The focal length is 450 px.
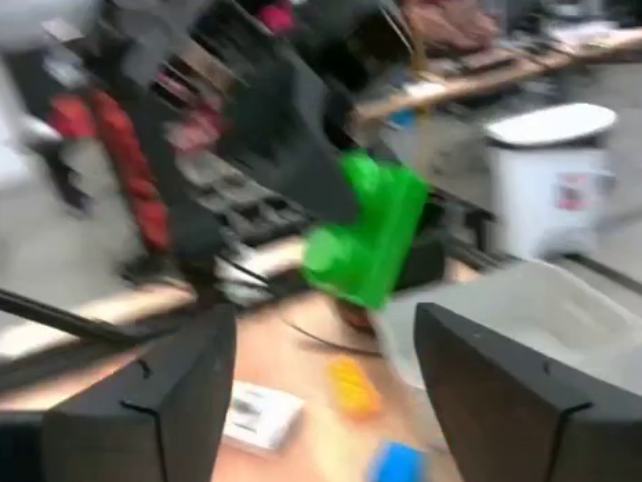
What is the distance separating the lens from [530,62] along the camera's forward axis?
2.398 metres

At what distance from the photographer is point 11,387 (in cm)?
57.4

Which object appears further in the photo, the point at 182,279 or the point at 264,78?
the point at 182,279

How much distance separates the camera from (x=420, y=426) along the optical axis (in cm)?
39.7

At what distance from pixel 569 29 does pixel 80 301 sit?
3.355m

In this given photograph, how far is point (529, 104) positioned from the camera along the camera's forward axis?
119.06 inches

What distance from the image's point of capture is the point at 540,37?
260.5 centimetres

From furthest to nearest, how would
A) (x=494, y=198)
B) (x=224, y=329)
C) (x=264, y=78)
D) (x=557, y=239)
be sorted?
(x=494, y=198) > (x=557, y=239) > (x=264, y=78) > (x=224, y=329)

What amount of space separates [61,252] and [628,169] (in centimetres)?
400.4

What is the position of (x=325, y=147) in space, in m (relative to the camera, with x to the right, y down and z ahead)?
(0.001, -0.041, 0.196)

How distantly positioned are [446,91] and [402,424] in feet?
7.051

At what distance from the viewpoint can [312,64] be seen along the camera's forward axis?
0.837 feet

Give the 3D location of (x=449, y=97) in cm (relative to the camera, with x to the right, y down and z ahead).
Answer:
(64.0, -72.3, 231.1)

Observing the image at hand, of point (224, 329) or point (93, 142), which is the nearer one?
point (224, 329)

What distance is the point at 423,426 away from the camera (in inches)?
15.40

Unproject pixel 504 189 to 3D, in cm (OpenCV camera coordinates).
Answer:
(82.6, -23.1, 209.9)

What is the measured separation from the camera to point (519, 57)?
2.453 metres

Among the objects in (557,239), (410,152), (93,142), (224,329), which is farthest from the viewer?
(410,152)

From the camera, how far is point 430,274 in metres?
0.498

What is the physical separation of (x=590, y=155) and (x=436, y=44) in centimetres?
156.7

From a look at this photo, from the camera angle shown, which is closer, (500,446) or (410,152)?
(500,446)

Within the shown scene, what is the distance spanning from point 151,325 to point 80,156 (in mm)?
2204
